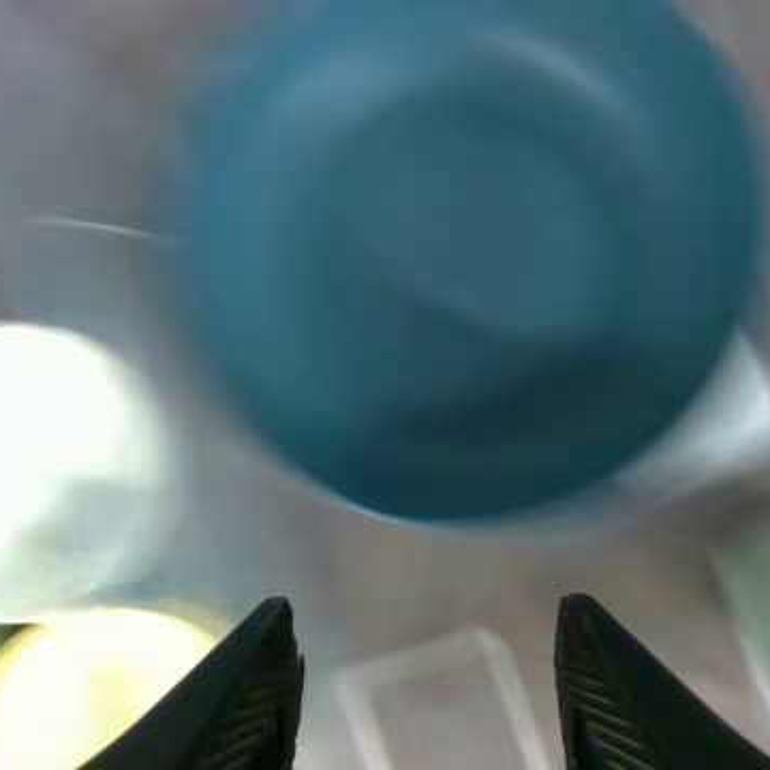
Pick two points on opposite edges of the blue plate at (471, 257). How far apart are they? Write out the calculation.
True span ≈ 19.6 cm
Edge pixels: (182, 260), (758, 260)
Span in pixels = 758 − 182 = 576 px
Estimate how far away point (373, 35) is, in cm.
25.6
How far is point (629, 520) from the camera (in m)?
0.299
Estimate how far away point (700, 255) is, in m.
0.238
